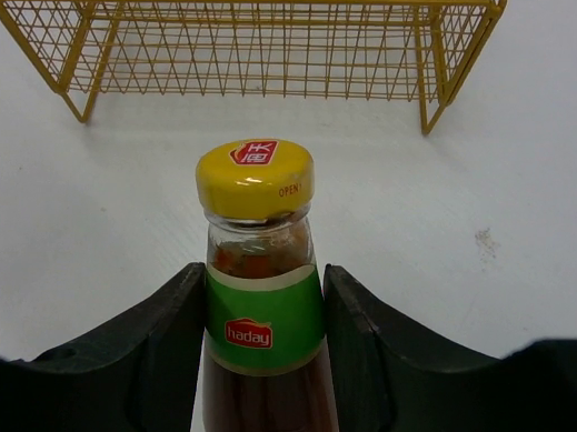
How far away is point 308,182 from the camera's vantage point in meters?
0.117

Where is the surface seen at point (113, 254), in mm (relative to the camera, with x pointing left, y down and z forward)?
(113, 25, 277)

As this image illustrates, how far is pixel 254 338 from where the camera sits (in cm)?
12.3

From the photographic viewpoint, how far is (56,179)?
11.79 inches

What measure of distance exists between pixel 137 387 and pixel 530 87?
1.162 feet

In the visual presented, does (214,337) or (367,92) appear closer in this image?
(214,337)

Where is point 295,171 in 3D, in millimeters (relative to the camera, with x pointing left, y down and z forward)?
(-2, -11, 112)

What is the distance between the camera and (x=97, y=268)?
0.274 metres

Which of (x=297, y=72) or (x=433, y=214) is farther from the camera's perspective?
(x=297, y=72)

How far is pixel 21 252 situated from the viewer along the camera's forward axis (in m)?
0.277

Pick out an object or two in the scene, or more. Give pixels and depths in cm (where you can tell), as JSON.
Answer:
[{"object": "slim dark sauce bottle", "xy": [262, 337], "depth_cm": 12.3}, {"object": "wire basket", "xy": [246, 26]}]

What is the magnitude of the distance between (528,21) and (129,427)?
41.2 centimetres

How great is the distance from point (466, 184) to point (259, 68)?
174 millimetres

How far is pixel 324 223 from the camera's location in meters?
0.287

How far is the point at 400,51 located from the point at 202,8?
6.58 inches

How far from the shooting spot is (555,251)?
0.280 m

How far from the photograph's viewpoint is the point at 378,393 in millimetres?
77
